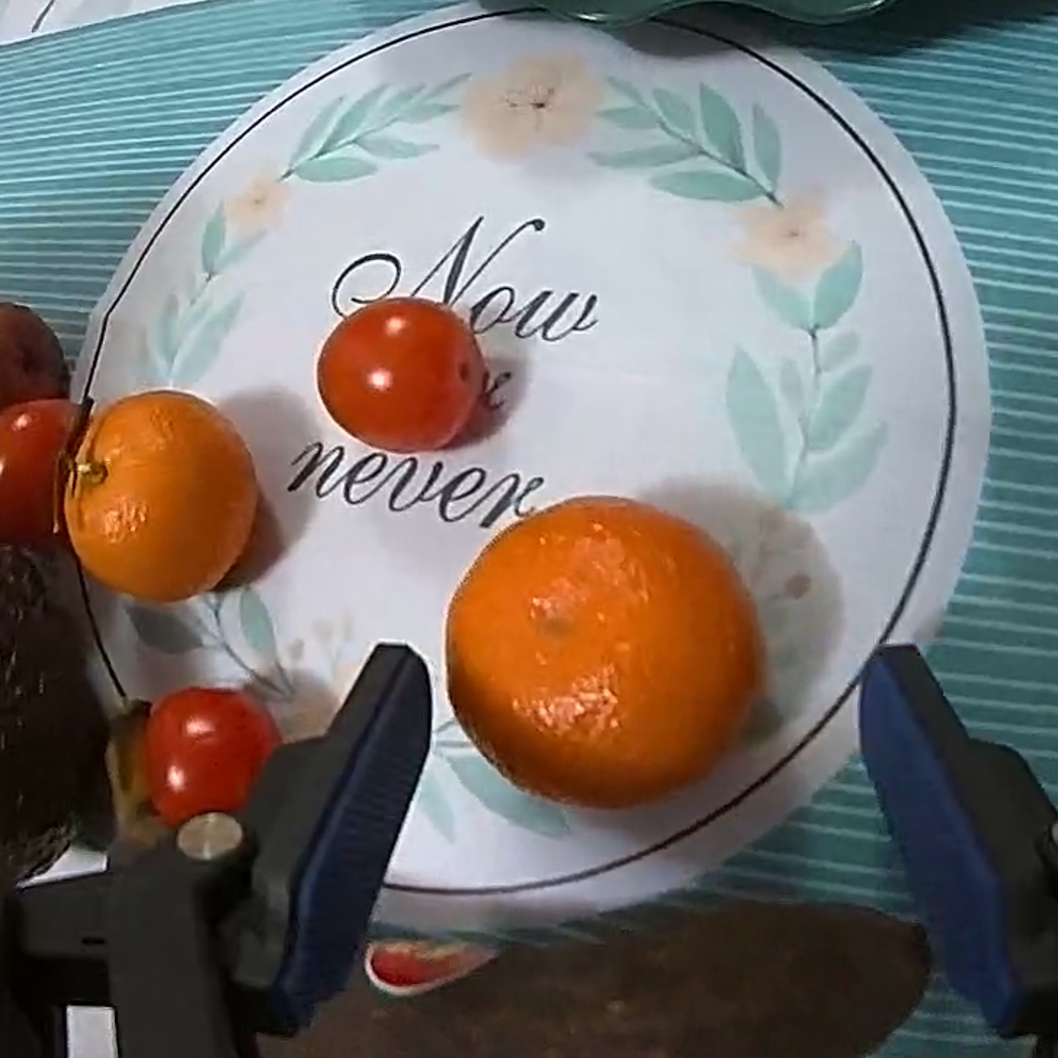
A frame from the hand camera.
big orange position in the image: <606, 651>
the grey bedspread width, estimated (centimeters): Not visible
